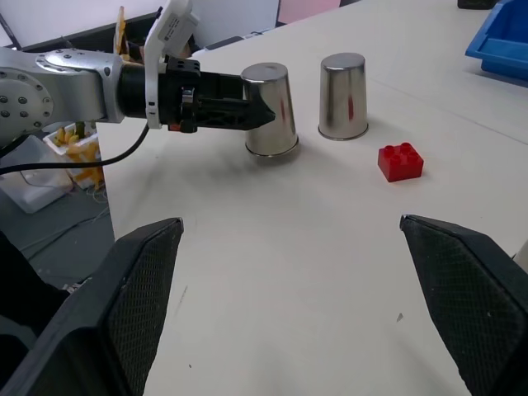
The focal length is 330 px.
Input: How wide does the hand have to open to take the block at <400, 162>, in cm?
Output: 3.7 cm
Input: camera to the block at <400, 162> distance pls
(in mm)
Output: 288 mm
